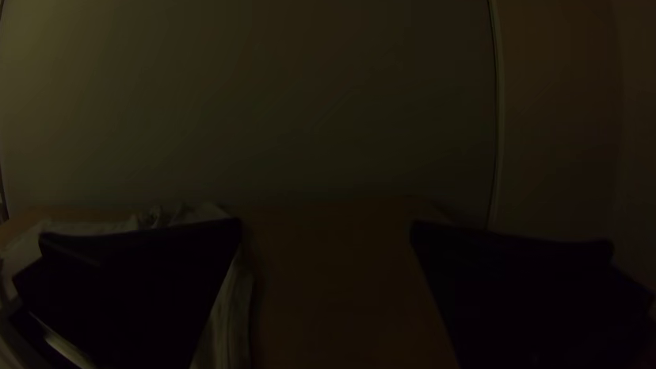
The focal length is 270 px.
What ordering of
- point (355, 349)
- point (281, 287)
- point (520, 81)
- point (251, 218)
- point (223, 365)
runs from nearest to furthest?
point (223, 365)
point (355, 349)
point (281, 287)
point (251, 218)
point (520, 81)

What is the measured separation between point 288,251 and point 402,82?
0.435 metres

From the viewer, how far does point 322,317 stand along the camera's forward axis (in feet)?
0.838

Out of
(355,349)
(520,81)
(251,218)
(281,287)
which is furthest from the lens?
(520,81)

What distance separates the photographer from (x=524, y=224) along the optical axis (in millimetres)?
655

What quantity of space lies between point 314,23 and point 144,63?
0.408 metres

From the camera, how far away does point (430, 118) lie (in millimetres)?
601

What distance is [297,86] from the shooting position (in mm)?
544

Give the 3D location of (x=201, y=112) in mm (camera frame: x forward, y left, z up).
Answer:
(534, 276, 152)

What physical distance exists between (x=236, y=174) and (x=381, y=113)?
1.146 feet

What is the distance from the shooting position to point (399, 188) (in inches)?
25.06

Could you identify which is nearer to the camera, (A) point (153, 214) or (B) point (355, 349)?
(B) point (355, 349)

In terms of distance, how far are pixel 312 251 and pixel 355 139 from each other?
295 millimetres

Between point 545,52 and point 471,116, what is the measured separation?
1.217ft

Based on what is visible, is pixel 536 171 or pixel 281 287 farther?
pixel 536 171

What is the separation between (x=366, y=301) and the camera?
0.275 meters

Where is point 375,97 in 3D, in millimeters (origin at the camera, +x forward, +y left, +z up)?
(570, -106, 190)

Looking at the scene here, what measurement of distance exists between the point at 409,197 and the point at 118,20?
828 mm

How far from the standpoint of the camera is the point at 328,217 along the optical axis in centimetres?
49.6

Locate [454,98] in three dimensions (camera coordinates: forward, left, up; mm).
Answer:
(594, -312, 206)

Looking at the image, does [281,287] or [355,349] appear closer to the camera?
[355,349]

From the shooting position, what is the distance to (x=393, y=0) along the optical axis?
20.01 inches

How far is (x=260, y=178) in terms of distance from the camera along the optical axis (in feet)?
1.934
